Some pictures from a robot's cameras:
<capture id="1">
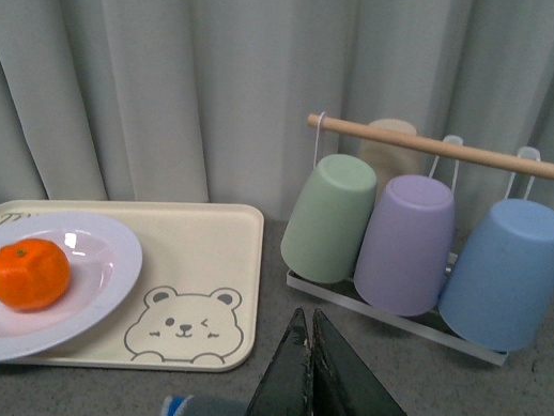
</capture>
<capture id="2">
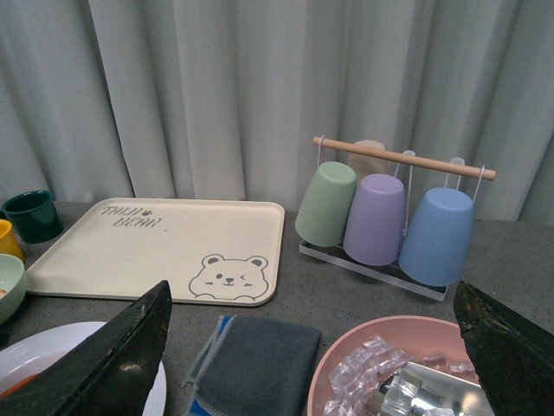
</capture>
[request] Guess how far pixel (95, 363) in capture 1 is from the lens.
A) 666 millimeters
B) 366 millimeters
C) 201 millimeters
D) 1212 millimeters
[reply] B
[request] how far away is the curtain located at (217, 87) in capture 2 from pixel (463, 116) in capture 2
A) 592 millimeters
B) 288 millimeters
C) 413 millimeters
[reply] C
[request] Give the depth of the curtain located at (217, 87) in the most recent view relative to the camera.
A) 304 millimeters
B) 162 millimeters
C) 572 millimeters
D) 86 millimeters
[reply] C
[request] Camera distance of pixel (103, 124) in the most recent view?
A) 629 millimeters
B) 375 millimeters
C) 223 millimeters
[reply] A
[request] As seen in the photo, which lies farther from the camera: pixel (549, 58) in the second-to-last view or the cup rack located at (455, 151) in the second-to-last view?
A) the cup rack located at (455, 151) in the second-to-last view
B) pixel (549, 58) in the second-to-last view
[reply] B
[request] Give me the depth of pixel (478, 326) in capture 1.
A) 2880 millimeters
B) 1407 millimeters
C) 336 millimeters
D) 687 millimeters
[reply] C
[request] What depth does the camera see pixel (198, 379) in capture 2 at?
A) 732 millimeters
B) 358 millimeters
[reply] B
